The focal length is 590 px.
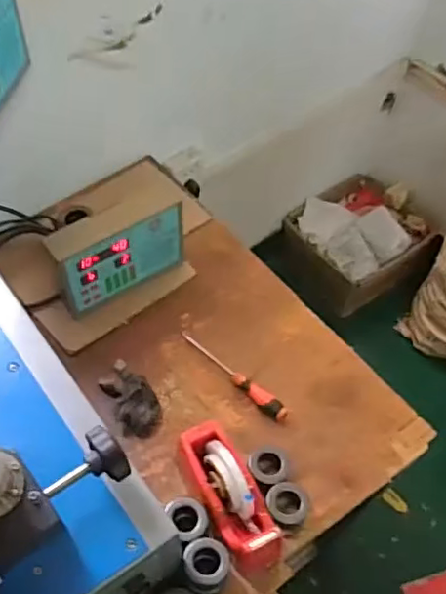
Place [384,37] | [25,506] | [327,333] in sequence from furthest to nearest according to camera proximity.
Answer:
[384,37]
[327,333]
[25,506]

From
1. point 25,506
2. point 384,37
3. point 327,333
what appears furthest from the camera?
point 384,37

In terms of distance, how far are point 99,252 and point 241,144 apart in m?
0.683

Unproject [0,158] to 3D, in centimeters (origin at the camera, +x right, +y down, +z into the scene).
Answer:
(-36.9, -21.9, 99.3)

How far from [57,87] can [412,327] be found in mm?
1167

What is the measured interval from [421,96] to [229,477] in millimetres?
1296

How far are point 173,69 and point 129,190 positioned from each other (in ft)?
0.816

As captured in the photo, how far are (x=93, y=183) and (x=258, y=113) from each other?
508mm

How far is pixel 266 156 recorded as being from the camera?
164.6 centimetres

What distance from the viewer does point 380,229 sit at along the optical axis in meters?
1.764

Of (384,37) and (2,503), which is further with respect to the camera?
(384,37)

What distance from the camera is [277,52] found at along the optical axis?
1438 mm

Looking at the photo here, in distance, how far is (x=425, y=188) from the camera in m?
1.795

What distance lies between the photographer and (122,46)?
3.539ft

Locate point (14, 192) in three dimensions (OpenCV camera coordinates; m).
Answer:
(-0.365, -0.172, 1.039)

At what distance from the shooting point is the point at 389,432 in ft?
3.046

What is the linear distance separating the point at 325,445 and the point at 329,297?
90.9 cm

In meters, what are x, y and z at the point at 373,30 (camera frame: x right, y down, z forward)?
(0.353, -0.625, 1.637)

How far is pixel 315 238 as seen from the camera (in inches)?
68.71

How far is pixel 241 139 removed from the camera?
150.4 cm

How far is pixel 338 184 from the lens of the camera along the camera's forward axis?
1.886 meters

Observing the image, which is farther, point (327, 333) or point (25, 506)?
point (327, 333)
